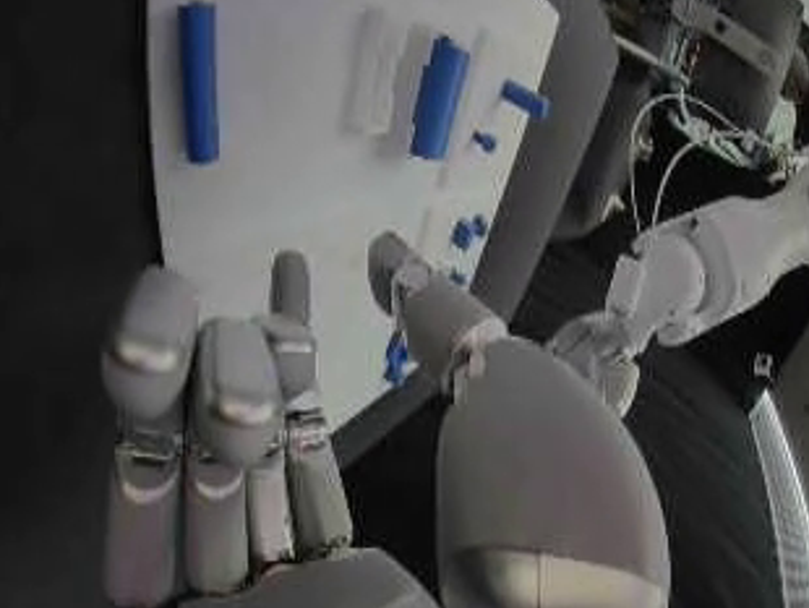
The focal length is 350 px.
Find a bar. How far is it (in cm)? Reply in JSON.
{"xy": [199, 79], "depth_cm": 10.6}
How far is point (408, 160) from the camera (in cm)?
23.6
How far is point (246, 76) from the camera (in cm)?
13.3
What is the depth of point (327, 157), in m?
0.188
